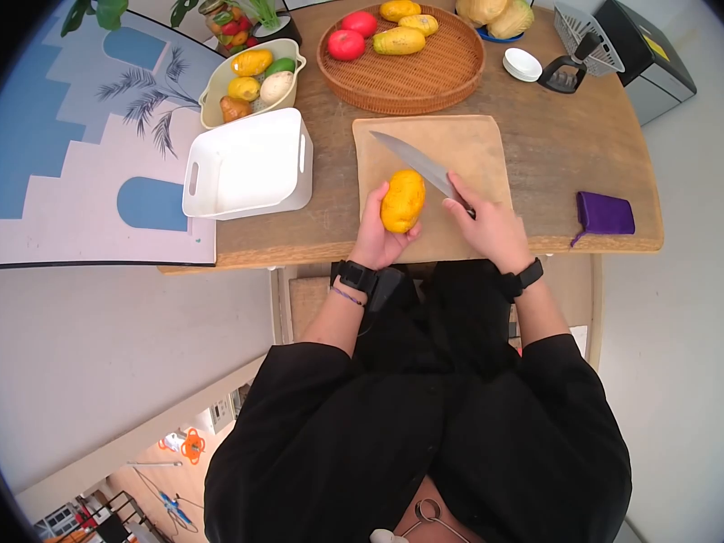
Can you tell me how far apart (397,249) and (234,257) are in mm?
328

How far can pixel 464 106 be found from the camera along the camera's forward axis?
46.0 cm

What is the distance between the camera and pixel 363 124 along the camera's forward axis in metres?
0.465

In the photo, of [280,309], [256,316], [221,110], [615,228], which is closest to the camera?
[615,228]

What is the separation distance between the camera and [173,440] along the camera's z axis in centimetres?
75.3

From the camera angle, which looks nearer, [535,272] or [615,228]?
[535,272]

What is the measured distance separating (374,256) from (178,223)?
38.2cm

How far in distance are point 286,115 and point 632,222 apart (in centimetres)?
70.8

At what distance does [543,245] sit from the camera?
1.414 ft

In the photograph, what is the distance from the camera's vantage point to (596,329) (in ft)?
3.564

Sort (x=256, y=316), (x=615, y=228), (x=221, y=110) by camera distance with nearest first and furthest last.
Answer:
(x=615, y=228) → (x=221, y=110) → (x=256, y=316)

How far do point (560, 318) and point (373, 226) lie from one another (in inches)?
11.73

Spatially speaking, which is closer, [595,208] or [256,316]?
[595,208]

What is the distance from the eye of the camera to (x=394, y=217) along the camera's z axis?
14.53 inches

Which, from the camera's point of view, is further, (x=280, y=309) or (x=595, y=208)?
(x=280, y=309)

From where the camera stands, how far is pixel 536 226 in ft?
1.438

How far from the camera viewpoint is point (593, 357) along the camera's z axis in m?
1.094

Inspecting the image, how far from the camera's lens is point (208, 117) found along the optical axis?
0.462 metres

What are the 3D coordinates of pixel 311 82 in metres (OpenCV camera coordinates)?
(-0.119, -0.417, 0.505)

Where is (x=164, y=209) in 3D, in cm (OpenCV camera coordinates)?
(-37.3, -12.0, 41.8)

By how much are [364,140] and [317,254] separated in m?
0.222

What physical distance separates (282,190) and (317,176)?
0.105 m

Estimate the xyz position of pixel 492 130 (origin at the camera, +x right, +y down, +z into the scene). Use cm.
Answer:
(23.3, -26.5, 42.4)
